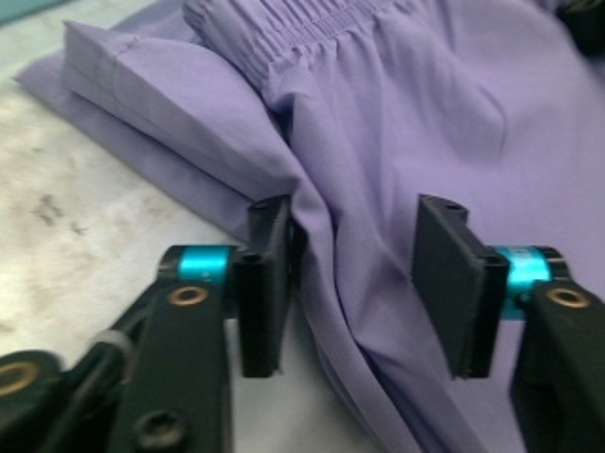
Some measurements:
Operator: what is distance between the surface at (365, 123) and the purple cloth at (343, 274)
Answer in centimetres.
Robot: 4.7
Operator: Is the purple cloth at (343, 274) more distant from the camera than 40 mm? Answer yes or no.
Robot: yes
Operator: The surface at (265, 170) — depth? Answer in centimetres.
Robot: 9.5
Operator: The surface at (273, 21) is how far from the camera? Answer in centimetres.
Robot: 11.6
